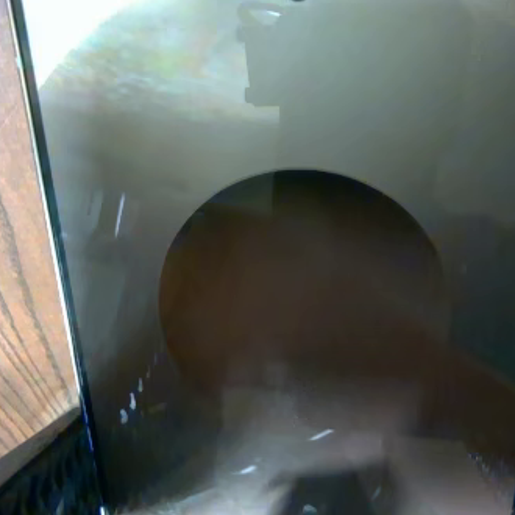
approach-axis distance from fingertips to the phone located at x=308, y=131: 0.7 cm
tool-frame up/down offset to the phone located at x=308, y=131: 5.6 cm up
